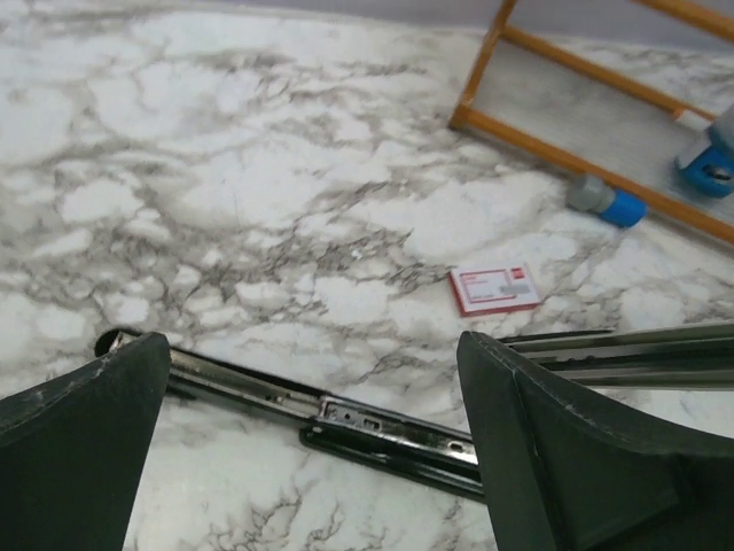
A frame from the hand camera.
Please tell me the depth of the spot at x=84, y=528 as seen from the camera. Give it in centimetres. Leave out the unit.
9.4
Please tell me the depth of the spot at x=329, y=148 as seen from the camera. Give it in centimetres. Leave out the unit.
45.1
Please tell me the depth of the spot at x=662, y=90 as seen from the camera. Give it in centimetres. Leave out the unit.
63.4
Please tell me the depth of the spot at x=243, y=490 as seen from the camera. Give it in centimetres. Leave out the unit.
29.4
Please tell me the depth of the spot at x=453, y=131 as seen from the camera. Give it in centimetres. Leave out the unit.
50.3
